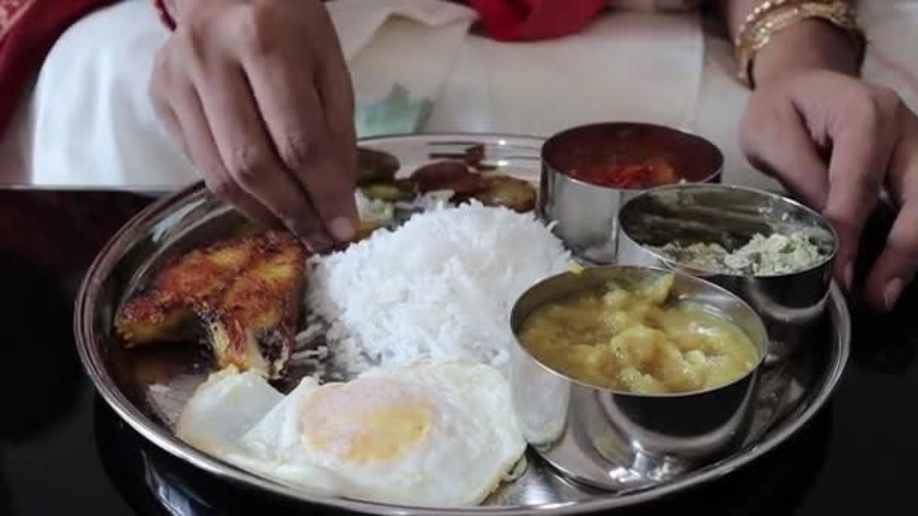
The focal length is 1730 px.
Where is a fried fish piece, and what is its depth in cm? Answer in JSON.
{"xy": [227, 301], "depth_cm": 68.4}
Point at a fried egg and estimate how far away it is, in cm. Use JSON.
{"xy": [367, 432], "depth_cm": 61.0}
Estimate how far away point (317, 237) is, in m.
0.727
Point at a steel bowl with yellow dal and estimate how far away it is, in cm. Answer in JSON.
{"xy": [637, 340], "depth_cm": 61.5}
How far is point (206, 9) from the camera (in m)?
0.718
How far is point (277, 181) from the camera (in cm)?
69.5
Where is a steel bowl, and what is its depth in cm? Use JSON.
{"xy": [628, 417], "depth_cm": 58.3}
